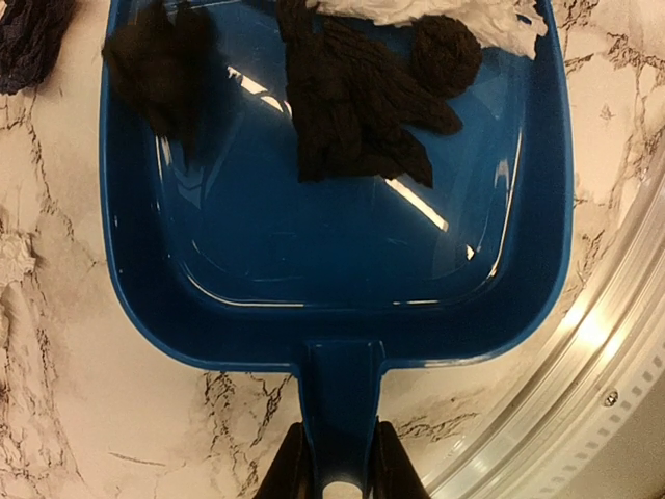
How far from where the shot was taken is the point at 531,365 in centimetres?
12.6

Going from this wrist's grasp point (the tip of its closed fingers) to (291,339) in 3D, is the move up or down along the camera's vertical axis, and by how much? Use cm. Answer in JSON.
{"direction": "up", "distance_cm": 3.2}

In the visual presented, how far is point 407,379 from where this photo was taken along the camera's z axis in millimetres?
119

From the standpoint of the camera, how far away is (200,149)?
0.281ft

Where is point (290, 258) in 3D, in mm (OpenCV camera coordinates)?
(-13, 0, 95)

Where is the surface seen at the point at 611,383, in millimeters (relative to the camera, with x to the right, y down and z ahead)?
(145, 67, 140)

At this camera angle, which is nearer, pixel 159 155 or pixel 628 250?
pixel 159 155

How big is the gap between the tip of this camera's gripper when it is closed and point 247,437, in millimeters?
50

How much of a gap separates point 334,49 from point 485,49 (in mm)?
45

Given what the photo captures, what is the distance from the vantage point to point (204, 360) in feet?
0.249

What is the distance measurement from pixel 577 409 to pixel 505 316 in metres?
0.116

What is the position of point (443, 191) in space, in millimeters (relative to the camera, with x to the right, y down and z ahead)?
(29, -18, 92)

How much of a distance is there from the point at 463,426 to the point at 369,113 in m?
0.126

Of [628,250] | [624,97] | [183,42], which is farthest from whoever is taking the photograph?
[628,250]

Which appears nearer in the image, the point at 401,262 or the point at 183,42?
the point at 183,42

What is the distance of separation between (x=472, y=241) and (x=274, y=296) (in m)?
0.059

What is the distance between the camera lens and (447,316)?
0.095 meters

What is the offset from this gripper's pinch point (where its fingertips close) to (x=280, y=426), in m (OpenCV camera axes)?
(-0.023, 0.011, 0.028)

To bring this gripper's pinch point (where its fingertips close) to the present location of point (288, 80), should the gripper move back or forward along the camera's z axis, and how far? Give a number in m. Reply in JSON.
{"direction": "back", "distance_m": 0.017}

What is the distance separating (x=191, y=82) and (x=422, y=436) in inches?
5.82

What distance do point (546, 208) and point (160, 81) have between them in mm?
102

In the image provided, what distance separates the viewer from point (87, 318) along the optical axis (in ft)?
0.331

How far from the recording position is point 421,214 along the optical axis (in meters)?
0.094

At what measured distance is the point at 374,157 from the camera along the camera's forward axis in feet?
0.277

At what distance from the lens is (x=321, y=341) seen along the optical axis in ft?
0.268

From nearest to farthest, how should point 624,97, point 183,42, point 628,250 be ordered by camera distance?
point 183,42, point 624,97, point 628,250
